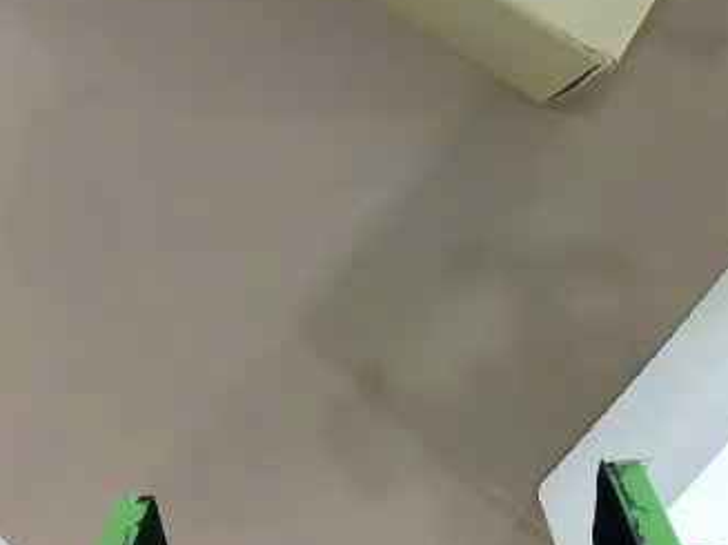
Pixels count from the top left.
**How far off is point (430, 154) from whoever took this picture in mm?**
396

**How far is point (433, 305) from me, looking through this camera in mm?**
404

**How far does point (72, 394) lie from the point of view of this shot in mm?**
413

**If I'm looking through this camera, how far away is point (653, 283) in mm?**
399

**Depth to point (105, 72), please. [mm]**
397

